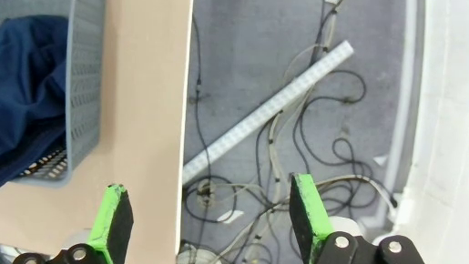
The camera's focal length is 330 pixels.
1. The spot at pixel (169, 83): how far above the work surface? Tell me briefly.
Its height is 0.0 centimeters.
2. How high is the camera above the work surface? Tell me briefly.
The camera is at 44.5 centimeters.
